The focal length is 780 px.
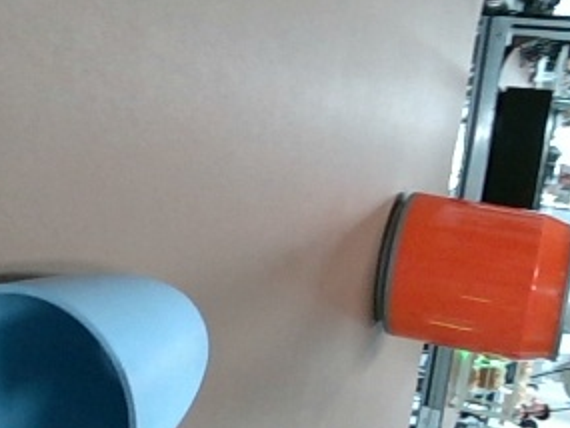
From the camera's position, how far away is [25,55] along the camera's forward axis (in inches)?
10.56

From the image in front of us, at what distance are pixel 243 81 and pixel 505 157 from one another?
5.164 ft

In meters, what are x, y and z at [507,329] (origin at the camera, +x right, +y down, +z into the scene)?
(0.245, 0.129, 0.885)

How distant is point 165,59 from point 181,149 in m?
0.051

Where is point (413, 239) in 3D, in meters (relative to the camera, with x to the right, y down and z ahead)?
(0.145, 0.030, 0.914)

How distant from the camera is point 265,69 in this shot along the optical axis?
489mm

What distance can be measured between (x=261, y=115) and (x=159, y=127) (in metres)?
0.134

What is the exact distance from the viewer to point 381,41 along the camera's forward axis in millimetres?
757

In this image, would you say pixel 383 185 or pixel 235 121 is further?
pixel 383 185

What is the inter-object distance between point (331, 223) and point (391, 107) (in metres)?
0.205

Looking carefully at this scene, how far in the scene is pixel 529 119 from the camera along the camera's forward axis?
6.179 ft

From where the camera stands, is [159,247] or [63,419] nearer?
[63,419]

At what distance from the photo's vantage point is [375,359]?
100.4 centimetres

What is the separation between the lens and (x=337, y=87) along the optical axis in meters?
0.644

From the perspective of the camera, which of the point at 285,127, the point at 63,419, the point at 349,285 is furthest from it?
the point at 349,285

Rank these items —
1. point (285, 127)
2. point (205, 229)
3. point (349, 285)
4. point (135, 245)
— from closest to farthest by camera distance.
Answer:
1. point (135, 245)
2. point (205, 229)
3. point (285, 127)
4. point (349, 285)

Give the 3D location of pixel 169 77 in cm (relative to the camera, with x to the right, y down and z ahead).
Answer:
(-5.6, -6.6, 37.3)

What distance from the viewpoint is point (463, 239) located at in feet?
2.958

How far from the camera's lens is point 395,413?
125.4 centimetres

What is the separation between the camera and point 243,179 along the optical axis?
18.96 inches

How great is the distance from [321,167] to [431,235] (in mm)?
311

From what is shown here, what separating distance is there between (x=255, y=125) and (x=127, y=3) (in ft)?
0.558

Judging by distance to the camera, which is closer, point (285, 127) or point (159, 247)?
point (159, 247)
